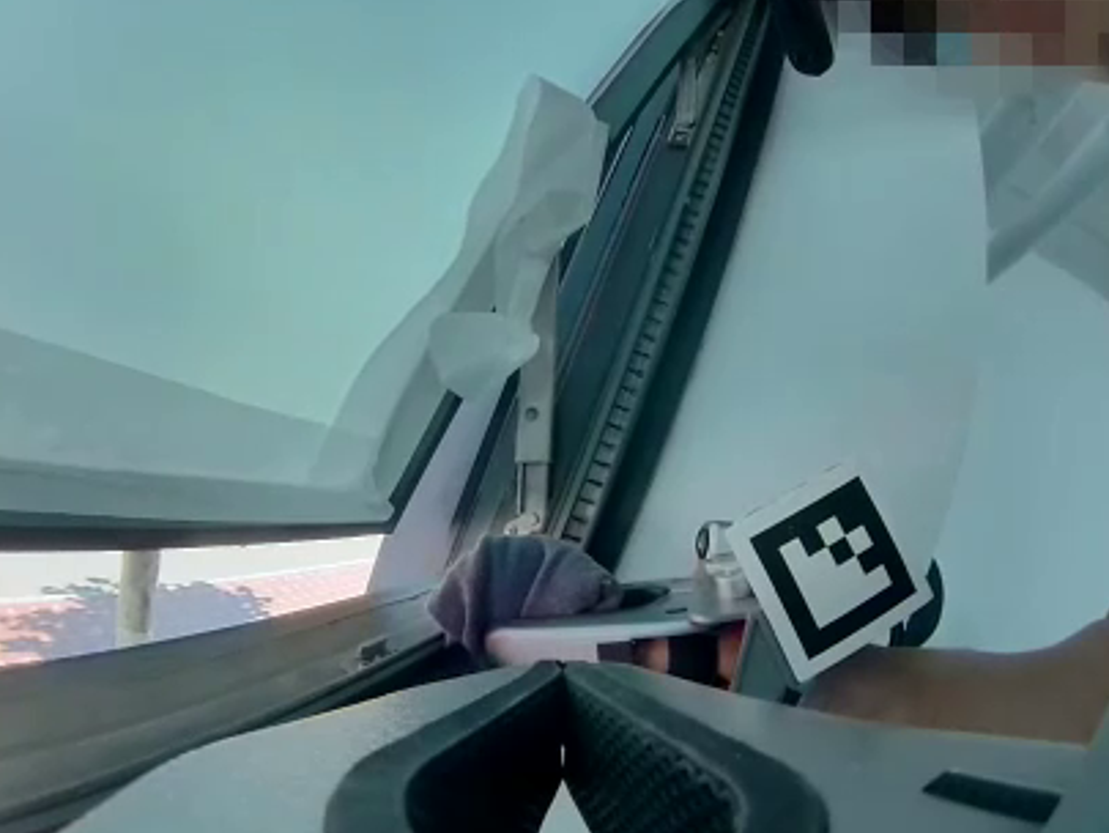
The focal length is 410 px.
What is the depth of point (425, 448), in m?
0.338
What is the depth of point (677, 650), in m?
0.156
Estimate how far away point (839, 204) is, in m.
0.318
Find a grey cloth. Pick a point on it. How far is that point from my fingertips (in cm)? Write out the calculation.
Where the fingertips would meet: at (583, 647), depth ≈ 11.0 cm
Grey cloth: at (516, 576), depth ≈ 20.1 cm
Forward = object depth - fingertip depth = 20.1 - 11.0 = 9.1 cm
Right of the fingertips ≈ -2.7 cm
Down from the fingertips ≈ 0.6 cm
Total distance = √(forward² + right² + down²) = √(9.1² + (-2.7)² + 0.6²) = 9.5 cm
